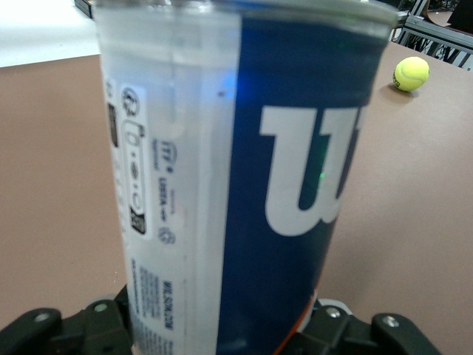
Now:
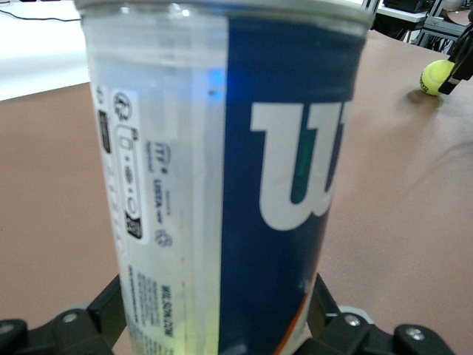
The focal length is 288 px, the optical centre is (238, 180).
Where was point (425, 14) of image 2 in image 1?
[407, 13]
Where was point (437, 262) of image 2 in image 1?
[387, 245]
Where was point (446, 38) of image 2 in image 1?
[427, 38]
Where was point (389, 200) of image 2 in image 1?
[349, 187]
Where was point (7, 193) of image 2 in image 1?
out of view
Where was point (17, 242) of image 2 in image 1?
out of view
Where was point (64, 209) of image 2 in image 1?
[25, 184]
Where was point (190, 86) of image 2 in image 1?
moved
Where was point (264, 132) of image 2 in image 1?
moved
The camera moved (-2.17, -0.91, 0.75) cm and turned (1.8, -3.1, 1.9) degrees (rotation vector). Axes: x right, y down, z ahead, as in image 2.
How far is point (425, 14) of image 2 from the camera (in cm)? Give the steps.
Match in image 1: (407, 13)
Lens distortion: small
Corrected for the turn = (407, 13) rotated by (-1.8, 3.1, -1.9) degrees = (420, 14)
Disparity in x = 420 − 425 = -5 px, too small to triangulate
Depth by eye ≈ 136.1 cm
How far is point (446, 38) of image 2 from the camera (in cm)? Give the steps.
Match in image 1: (427, 38)
Lens distortion: small
Corrected for the turn = (427, 38) rotated by (-1.8, 3.1, -1.9) degrees = (442, 37)
Disparity in x = 442 − 446 = -4 px, too small to triangulate
Depth by eye ≈ 134.3 cm
